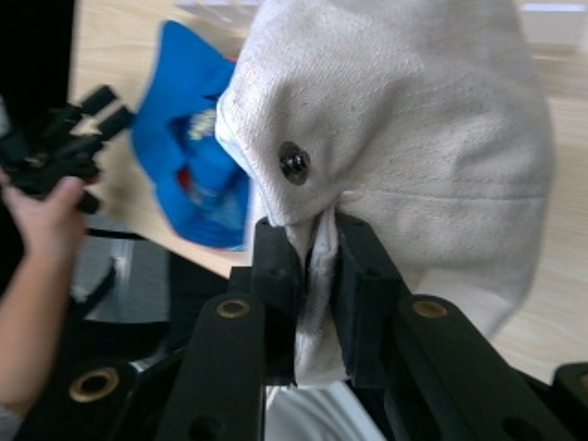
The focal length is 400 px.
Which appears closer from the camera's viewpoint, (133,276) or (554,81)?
(554,81)

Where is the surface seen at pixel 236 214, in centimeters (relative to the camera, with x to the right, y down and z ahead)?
(-5.5, -0.6, 37.4)

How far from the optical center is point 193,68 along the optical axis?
1.220 ft

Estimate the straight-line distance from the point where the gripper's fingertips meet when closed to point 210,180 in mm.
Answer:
269

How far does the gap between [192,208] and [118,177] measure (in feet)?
0.558

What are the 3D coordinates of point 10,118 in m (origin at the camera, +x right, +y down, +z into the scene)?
(-0.275, -0.099, 0.371)

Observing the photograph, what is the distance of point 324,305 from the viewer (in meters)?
0.094

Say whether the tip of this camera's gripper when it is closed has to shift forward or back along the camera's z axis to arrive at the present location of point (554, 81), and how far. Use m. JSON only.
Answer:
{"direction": "forward", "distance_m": 0.144}

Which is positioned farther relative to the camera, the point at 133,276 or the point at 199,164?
the point at 133,276

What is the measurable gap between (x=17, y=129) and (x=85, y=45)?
18.9cm

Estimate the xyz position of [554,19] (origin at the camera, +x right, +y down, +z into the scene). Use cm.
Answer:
(14.6, -11.4, 23.1)

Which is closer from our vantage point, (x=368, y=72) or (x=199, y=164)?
(x=368, y=72)

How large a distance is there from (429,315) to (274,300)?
0.028 metres

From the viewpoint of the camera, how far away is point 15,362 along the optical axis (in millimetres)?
438

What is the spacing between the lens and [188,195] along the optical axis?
0.382 meters

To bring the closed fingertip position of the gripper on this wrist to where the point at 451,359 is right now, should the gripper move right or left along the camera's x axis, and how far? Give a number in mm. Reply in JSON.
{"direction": "right", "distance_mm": 20}

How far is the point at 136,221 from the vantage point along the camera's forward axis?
0.481 metres

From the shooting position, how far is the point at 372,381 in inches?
3.22

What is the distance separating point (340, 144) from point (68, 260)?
1.446 feet

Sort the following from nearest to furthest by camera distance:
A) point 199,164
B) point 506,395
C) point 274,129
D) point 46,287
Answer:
1. point 506,395
2. point 274,129
3. point 199,164
4. point 46,287

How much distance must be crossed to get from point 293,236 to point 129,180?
445 mm

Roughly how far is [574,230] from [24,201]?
0.460m

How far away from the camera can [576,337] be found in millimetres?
264

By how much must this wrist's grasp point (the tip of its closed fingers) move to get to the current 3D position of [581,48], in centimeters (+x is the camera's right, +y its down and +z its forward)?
(17.0, -11.0, 13.5)

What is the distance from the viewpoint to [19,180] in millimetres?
368

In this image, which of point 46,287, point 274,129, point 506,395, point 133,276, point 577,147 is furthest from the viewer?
point 133,276

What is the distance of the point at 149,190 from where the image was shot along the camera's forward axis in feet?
1.522
